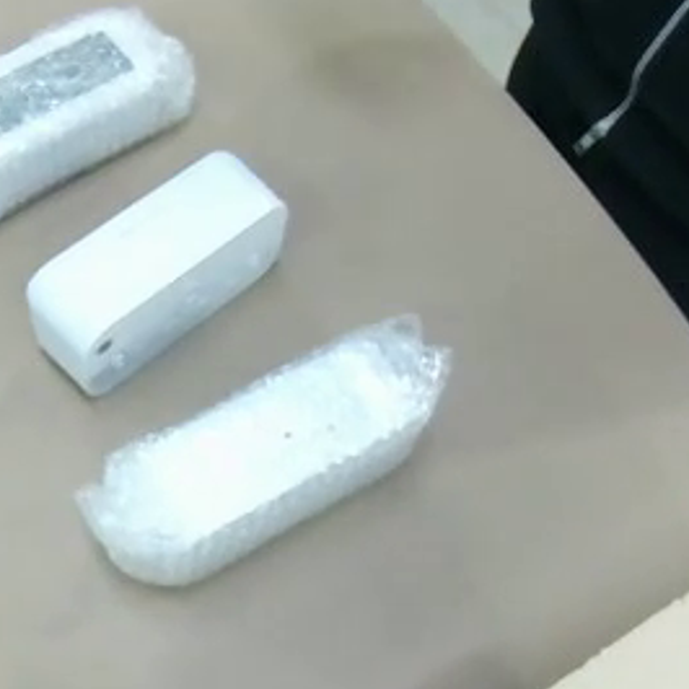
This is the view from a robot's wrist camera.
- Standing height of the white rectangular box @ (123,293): 7.1 cm
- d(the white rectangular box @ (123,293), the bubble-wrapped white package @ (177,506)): 10.9 cm
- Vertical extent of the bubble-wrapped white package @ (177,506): 7.9 cm
